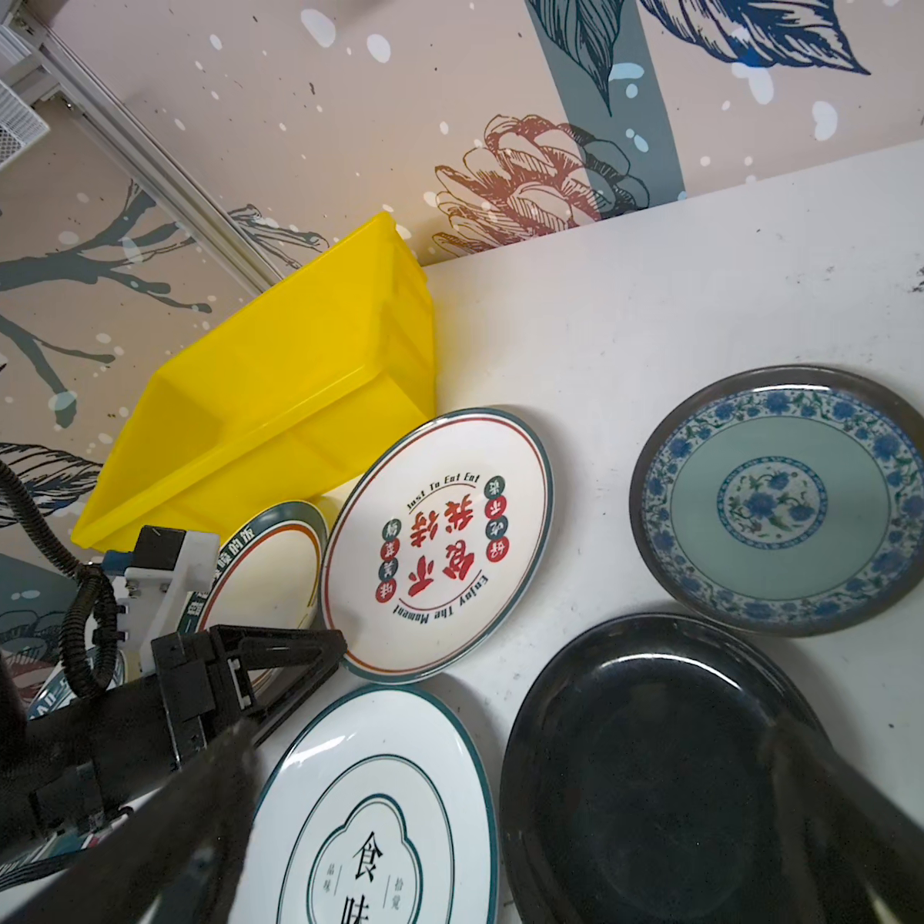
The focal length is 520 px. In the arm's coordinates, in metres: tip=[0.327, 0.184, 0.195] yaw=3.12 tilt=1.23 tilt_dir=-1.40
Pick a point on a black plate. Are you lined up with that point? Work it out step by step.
Black plate: at (644, 769)
Going straight down, the gripper lands at: (721, 858)
Gap right in the picture ~ -0.027 m
Gap up in the picture ~ 0.032 m
Picture right, in the arm's axes = (cos(yaw), sin(yaw)) = (cos(3.12), sin(3.12)) = (-1.000, 0.022)
Picture up, in the arm's axes = (-sin(yaw), cos(yaw)) = (-0.022, -1.000)
Move = gap right * picture right + gap up * picture up = -0.027 * (-1.000, 0.022) + 0.032 * (-0.022, -1.000) = (0.026, -0.033) m
Target = tip + move = (0.327, 0.184) + (0.026, -0.033) = (0.353, 0.151) m
Length of the move = sqrt(0.026**2 + (-0.033)**2) = 0.042 m
Lined up (within 0.02 m)? 0.042 >= 0.02, so no
